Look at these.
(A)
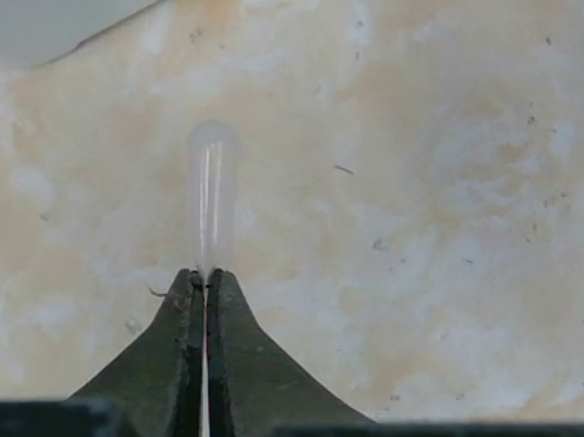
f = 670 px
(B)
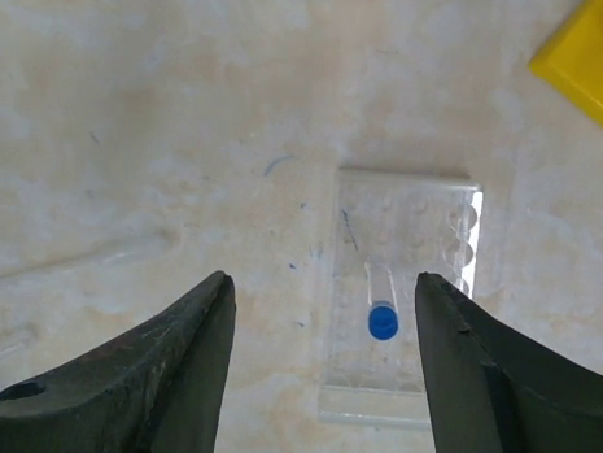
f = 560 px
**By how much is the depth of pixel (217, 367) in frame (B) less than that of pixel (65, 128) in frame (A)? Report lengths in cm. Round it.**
15 cm

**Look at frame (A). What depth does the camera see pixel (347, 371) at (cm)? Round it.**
about 25 cm

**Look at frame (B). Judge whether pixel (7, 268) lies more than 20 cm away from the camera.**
yes

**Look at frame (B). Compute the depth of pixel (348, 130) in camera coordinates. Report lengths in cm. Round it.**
about 31 cm

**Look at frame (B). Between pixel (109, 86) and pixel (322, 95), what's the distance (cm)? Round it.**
about 12 cm

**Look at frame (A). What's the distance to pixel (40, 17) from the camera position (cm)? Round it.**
about 24 cm

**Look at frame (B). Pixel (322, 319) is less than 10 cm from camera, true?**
no

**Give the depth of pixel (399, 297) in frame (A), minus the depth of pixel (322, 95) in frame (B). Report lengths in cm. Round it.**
-6 cm

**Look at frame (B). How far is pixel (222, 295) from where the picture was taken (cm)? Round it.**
about 13 cm

